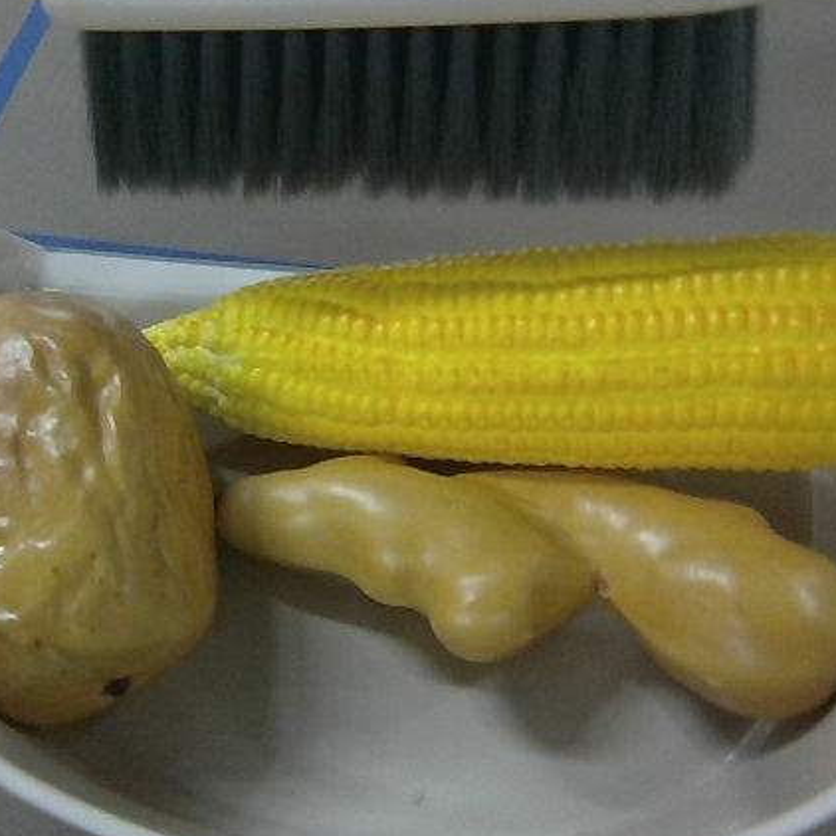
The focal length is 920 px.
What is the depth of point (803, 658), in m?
0.175
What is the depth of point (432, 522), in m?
0.193
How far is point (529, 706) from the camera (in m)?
0.202
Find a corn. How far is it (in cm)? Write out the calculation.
Position in the image: (767, 353)
Edges: (559, 248), (559, 464)
Span in pixels = 464 - 248 = 216 px
Actual span ~ 4.7 cm
Distance = focal length * actual span / span in pixels = 920 * 4.7 / 216 = 20.0 cm
